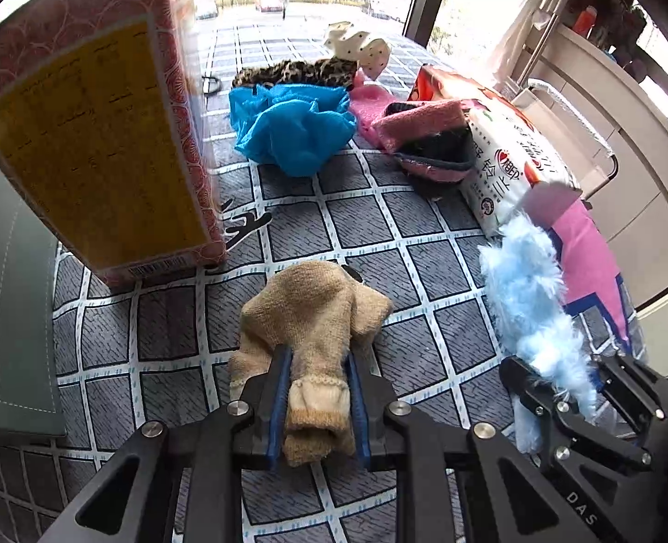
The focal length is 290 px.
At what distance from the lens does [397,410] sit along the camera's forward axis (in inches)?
3.05

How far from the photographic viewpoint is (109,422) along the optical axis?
9.5cm

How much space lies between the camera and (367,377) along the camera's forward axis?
0.316 feet

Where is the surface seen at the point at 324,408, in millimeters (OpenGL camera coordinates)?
(-3, -47, -90)

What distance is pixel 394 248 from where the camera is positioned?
171 millimetres

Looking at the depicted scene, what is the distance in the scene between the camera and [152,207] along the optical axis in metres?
0.102

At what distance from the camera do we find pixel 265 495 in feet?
0.318

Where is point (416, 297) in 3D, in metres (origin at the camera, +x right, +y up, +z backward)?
(0.047, -0.015, -0.158)

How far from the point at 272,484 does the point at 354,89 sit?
299mm

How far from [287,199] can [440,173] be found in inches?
4.05

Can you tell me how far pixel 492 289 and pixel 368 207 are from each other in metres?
0.094

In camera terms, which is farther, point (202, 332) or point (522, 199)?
point (522, 199)

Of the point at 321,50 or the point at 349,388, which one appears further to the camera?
the point at 321,50

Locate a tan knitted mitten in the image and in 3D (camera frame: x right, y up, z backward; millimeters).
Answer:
[314, 322], at (-8, -20, -113)

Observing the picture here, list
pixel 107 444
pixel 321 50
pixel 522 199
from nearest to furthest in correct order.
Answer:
pixel 107 444, pixel 522 199, pixel 321 50

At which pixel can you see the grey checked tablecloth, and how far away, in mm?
(372,227), 176 mm

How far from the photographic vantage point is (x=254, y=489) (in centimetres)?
9.8

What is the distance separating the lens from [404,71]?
1.065ft

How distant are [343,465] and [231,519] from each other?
83 millimetres
